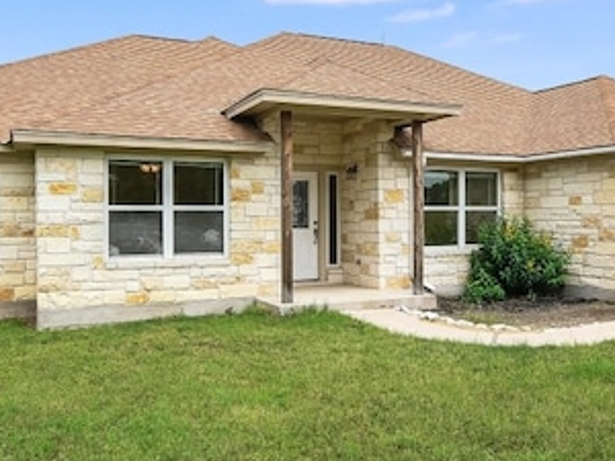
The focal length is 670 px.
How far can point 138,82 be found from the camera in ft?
43.3

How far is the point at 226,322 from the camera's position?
10.2 m

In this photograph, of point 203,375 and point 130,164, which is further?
point 130,164

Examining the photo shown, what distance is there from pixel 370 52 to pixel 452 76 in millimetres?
2169

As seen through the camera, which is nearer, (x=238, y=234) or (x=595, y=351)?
(x=595, y=351)

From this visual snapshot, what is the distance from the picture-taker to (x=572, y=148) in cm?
1213

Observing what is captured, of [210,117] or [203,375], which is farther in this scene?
[210,117]

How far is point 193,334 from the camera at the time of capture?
9.30 m

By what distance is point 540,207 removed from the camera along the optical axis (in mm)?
13387

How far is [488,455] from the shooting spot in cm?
472

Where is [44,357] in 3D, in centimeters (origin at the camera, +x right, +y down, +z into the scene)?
(-308, 148, 820)

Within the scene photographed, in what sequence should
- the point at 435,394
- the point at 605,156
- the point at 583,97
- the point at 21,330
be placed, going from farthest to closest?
the point at 583,97
the point at 605,156
the point at 21,330
the point at 435,394

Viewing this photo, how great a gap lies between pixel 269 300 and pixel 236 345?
2.50m

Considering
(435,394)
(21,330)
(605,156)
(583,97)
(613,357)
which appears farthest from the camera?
(583,97)

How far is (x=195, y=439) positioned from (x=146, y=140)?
598cm

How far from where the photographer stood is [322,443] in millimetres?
5055

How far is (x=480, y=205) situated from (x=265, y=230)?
4.76 m

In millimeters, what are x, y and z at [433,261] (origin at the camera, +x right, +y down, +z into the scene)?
(2470, 581, 12925)

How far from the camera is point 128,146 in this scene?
10168 millimetres

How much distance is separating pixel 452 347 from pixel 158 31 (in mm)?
10989

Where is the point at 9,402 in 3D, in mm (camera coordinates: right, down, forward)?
(-2691, 1551, 6357)

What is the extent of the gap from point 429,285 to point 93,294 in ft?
20.0

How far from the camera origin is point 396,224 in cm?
1179
